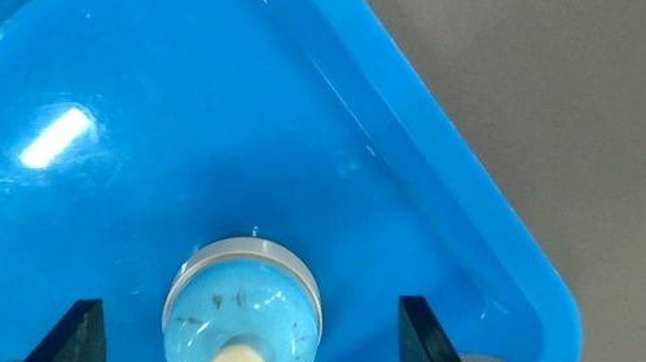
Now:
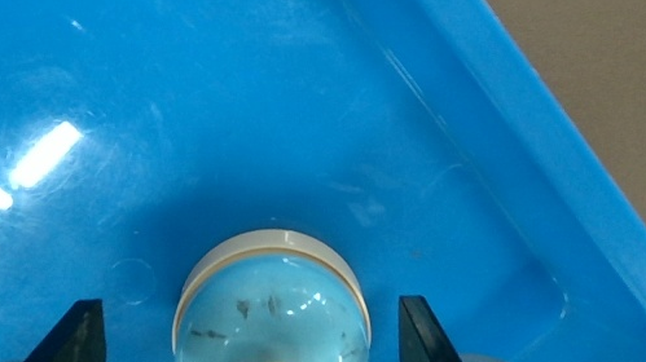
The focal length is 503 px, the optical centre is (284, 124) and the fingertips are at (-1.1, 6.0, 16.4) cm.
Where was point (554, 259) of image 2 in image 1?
[474, 268]
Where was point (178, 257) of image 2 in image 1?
[169, 257]
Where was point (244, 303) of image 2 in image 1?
[218, 297]
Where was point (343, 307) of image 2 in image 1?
[297, 302]
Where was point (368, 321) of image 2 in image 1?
[321, 314]
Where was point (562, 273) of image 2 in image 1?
[481, 280]
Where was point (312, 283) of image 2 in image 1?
[272, 283]
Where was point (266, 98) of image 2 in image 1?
[240, 129]
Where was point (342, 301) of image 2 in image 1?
[296, 298]
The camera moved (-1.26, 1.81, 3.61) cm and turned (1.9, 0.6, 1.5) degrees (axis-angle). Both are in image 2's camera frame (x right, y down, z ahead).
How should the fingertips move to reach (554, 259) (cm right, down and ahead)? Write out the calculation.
Same point in image 1: (474, 268)
Lens distortion: small
Corrected for the turn = (474, 268) rotated by (-1.9, -0.6, -1.5) degrees = (474, 281)
Parallax in x = 474 - 554 = -80 px
Pixels from centre = 474 - 284 = 190 px
Depth = (focal length × move right - pixels from centre × move ahead) / parallax = (503 × (-1.26) - 190 × 3.61) / (-80) = (-633.78 - 685.9) / (-80) = -1319.68 / (-80) = 16.5 cm
Right of the camera ≈ 9.0 cm
Down from the camera ≈ 4.5 cm
Offset = (right, down, depth) - fingertips = (9.0, 4.5, 16.5) - (-1.1, 6.0, 16.4) = (10.1, -1.5, 0.1) cm
Between the fingers? no
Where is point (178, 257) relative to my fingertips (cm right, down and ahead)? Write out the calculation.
Same point in image 1: (169, 257)
Lens distortion: small
Corrected for the turn = (169, 257) rotated by (-1.9, -0.6, -1.5) degrees = (166, 278)
Parallax in y = 278 - 257 = 21 px
Pixels from centre = 278 - 124 = 154 px
Depth = (focal length × move down - pixels from centre × move ahead) / parallax = (503 × 1.81 - 154 × 3.61) / 21 = (910.43 - 555.94) / 21 = 354.49 / 21 = 16.9 cm
Right of the camera = (x - centre x) × depth / focal length = (178 - 284) × 16.9 / 503 = -3.6 cm
Down from the camera = (y - centre y) × depth / focal length = (257 - 124) × 16.9 / 503 = 4.5 cm
Offset = (right, down, depth) - fingertips = (-3.6, 4.5, 16.9) - (-1.1, 6.0, 16.4) = (-2.5, -1.5, 0.5) cm
Between the fingers? maybe
